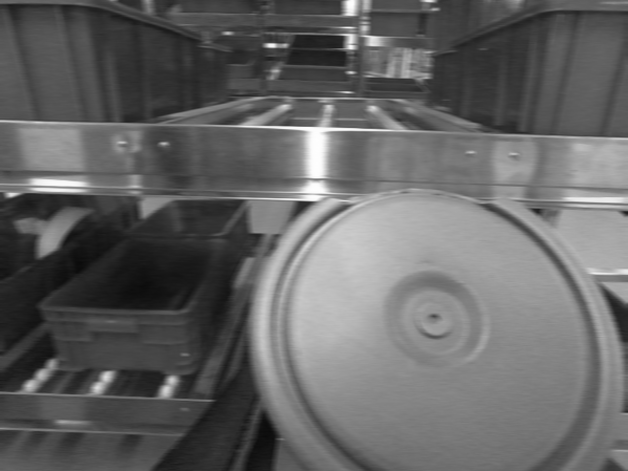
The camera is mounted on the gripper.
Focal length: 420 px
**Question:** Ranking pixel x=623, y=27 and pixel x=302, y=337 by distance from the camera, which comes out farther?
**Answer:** Pixel x=623, y=27

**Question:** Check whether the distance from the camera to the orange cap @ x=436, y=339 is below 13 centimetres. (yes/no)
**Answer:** Yes

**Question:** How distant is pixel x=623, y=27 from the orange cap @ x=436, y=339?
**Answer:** About 61.7 centimetres

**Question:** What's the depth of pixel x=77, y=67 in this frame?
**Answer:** About 55.1 centimetres

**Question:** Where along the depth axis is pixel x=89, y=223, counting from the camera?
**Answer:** About 131.9 centimetres

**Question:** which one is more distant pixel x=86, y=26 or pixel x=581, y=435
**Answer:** Pixel x=86, y=26

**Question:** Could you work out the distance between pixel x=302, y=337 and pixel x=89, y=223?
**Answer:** About 143.3 centimetres

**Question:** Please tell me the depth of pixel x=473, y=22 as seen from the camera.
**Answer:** About 98.4 centimetres

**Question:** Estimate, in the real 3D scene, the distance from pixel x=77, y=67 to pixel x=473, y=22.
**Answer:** About 85.0 centimetres

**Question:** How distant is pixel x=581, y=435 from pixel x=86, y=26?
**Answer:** About 64.0 centimetres

